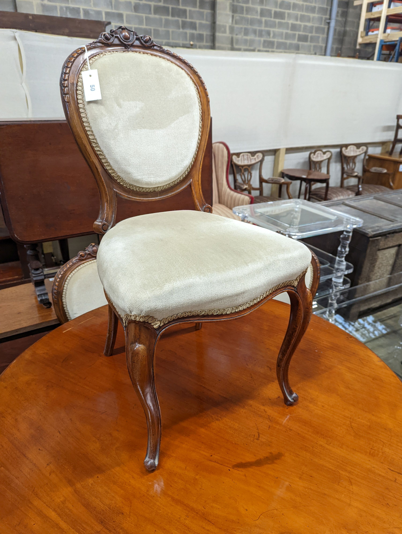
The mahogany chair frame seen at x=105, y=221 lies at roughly 102.5 cm from the camera.
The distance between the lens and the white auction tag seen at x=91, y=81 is 94.9 cm.
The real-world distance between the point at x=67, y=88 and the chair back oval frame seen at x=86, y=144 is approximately 12.2 cm.
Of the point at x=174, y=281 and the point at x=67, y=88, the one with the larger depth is the point at x=67, y=88.
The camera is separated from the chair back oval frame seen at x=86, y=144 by 98.1 cm.
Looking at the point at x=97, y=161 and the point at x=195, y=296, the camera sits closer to the point at x=195, y=296.
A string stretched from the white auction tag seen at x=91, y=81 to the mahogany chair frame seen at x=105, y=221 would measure 30.9 cm.
